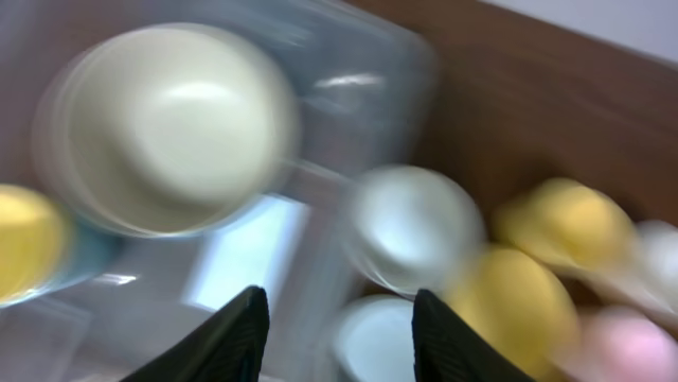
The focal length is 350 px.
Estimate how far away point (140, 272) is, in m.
0.325
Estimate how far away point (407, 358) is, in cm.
34.4
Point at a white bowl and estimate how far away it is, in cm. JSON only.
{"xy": [167, 120], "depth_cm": 32.7}
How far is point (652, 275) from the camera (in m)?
0.353
